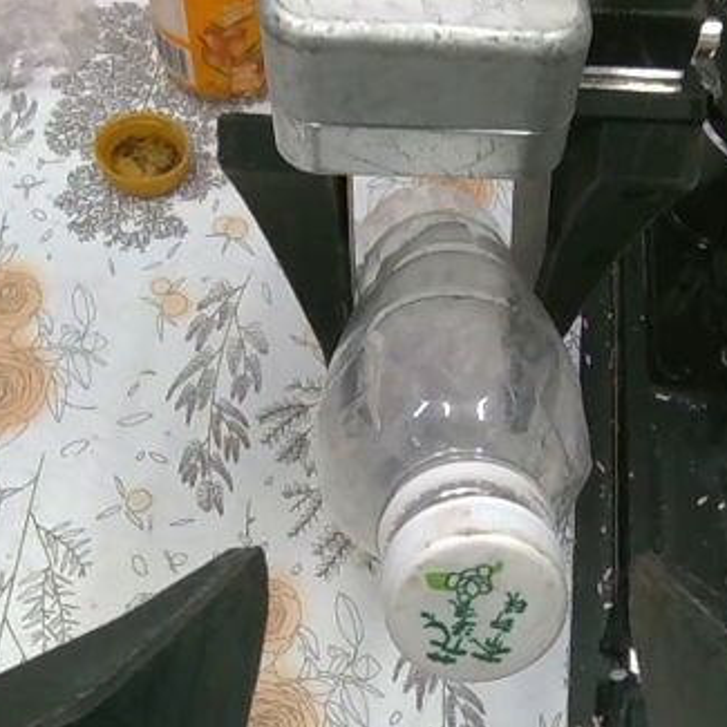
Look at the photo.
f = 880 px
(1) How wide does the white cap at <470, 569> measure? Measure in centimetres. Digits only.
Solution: 2.9
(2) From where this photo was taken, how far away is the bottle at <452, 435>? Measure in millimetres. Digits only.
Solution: 159
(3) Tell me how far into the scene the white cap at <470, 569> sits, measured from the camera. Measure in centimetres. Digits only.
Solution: 13.4
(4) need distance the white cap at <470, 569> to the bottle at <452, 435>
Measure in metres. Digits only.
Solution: 0.033
